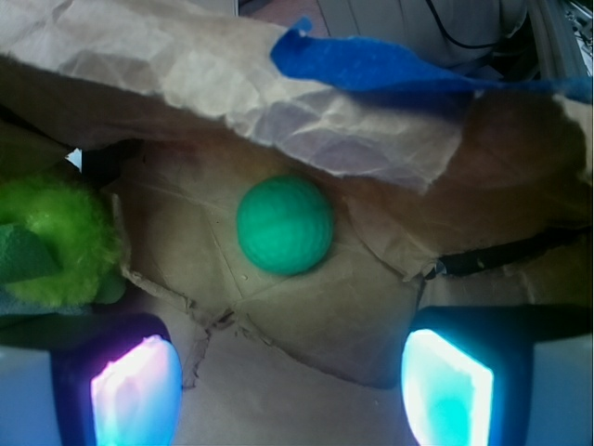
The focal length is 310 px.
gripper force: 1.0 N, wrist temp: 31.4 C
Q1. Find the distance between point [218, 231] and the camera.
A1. 14.0 cm

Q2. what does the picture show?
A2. A wrist-camera view of a green textured ball on crumpled brown paper, between and beyond two glowing gripper fingers.

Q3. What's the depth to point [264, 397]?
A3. 11.9 cm

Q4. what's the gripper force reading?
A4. 1.0 N

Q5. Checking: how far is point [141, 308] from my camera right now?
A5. 12.7 cm

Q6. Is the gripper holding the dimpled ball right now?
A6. No, nothing is gripping the ball.

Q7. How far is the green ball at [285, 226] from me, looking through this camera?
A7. 11.6 cm

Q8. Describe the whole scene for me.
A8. A green dimpled ball rests on crumpled, torn brown paper, with a fuzzy lime-green object at the left edge. A strip of blue tape is stuck to the paper near the top. Two gripper fingers with brightly glowing tips, one pinkish-purple and one cyan, reach in from the bottom corners.

